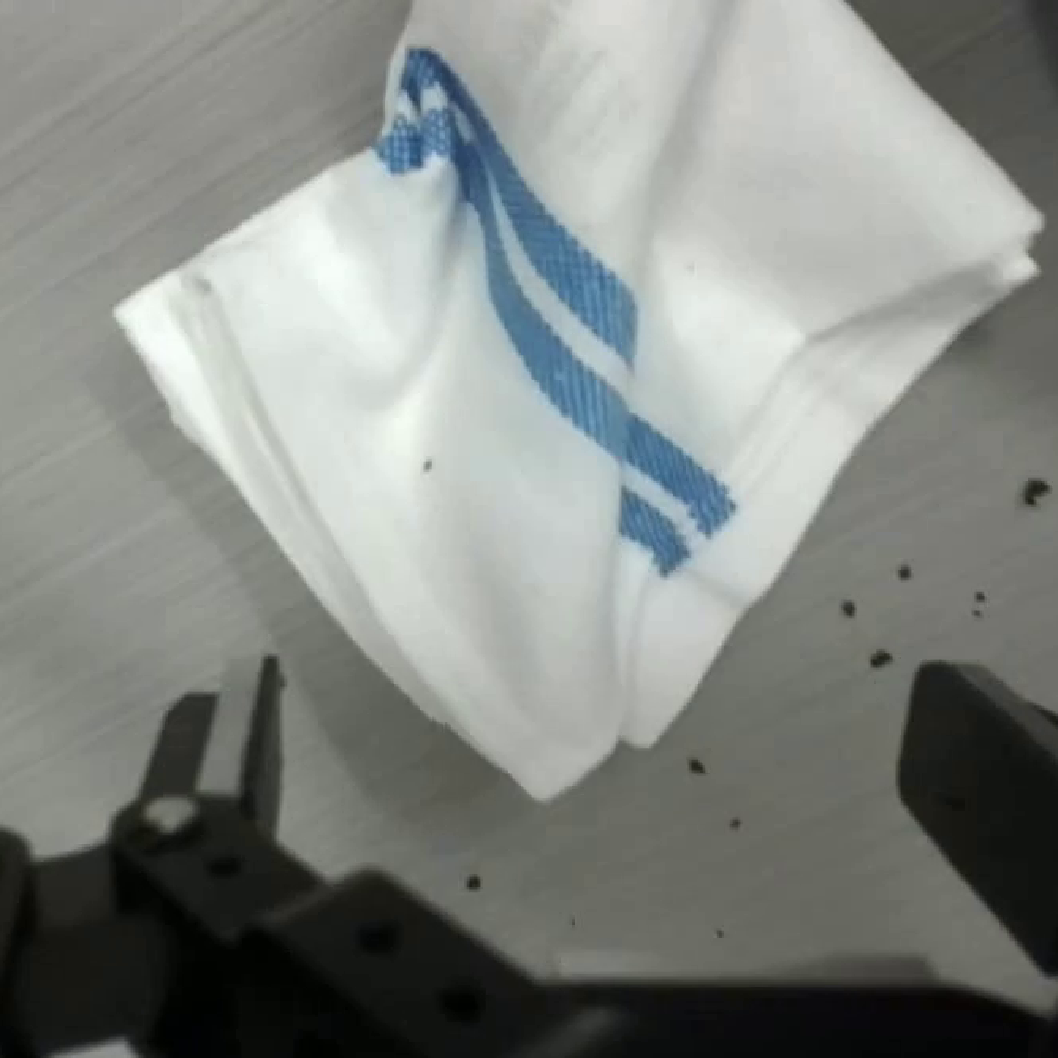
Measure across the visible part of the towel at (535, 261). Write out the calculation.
True size ≈ 12.7 cm
Edge pixels: (385, 115), (806, 525)
Size in pixels = sqrt((806 - 385)^2 + (525 - 115)^2) = 588 px
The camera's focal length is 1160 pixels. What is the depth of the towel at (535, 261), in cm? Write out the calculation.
Distance = focal length * true size / size in pixels = 1160 * 12.7 / 588 = 25.1 cm
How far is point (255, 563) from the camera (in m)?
0.28
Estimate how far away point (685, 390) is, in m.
0.24
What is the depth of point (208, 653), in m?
0.29
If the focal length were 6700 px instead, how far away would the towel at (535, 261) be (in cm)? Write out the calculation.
Distance = focal length * true size / size in pixels = 6700 * 12.7 / 588 = 144.7 cm
